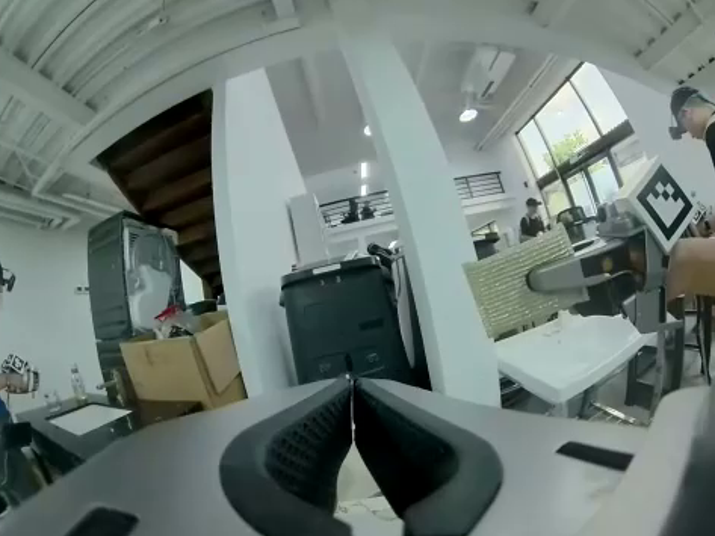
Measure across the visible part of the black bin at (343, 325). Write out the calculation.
Physical size ≈ 55.4 cm
Opposite edges: (290, 335), (396, 316)
Apparent size = √((396 − 290)² + (335 − 316)²) = 108 px
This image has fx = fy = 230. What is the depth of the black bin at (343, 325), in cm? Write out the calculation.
Depth = focal length × physical size ÷ apparent size = 230 × 55.4 ÷ 108 = 118.0 cm
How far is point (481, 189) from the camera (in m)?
5.777
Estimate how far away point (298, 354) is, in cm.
113.0
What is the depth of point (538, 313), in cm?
21.6
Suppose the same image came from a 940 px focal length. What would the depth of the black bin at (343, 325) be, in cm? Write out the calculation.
Depth = focal length × physical size ÷ apparent size = 940 × 55.4 ÷ 108 = 482.2 cm
